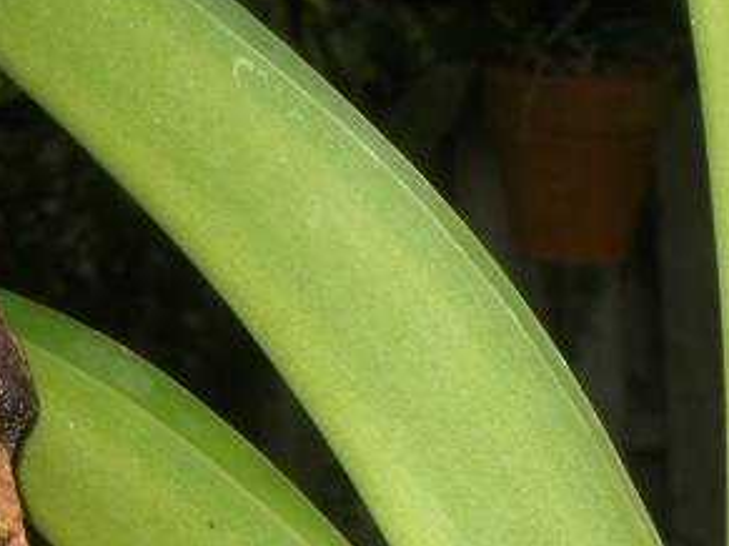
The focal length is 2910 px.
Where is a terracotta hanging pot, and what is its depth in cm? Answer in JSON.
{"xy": [577, 156], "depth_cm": 184.5}
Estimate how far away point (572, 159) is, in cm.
184.5
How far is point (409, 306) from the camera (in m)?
0.623
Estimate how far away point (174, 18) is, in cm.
63.3
